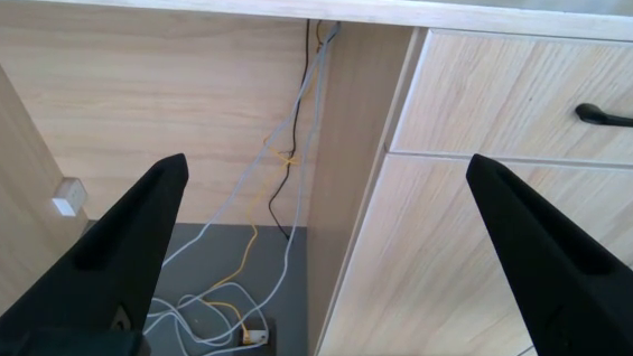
Q1. What is the true 3D distance from the point at [72, 31] to the cabinet fronts @ [505, 140]?
A1. 0.850 metres

Q2. Does the cabinet fronts @ [505, 140] lie farther from the camera than the point at [20, 62]?
A2. No

Q3. Tell me the distance from the camera to the point at [119, 108].
A3. 0.905 metres

Q4. Does the point at [589, 198] appear deeper in the image than the point at [382, 310]?
A4. No

Q5. What is the depth value of the point at [188, 299]?
A5. 1.060 metres

Q6. What's the depth of the point at [72, 31] in this frame?
A6. 0.763 metres

